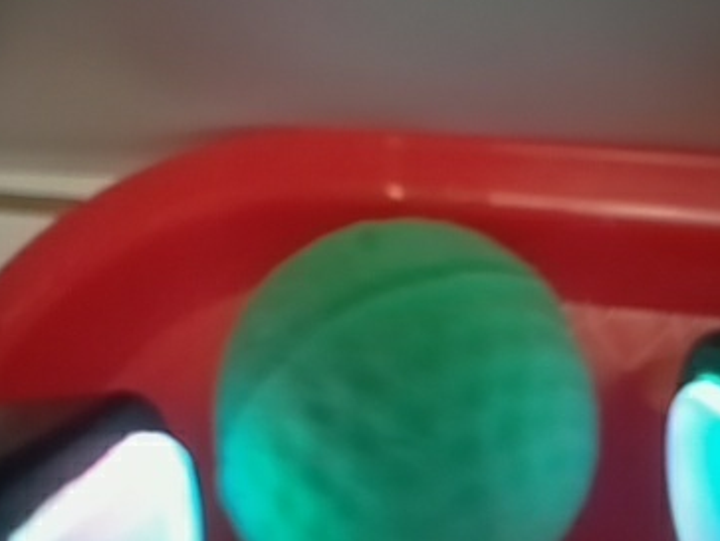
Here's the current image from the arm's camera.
Input: What's the distance between the point at 603,121 and the point at 316,125? Use mm. No need to be exact. Leave out the unit.
Output: 41
Input: distance from camera to the point at 6,169? Use mm. No need to be exact. Leave out the unit.
Output: 132
Input: Tell me the distance from the viewpoint to the point at 340,44. Use mm. No need to be exact. Leave out the unit.
Output: 78
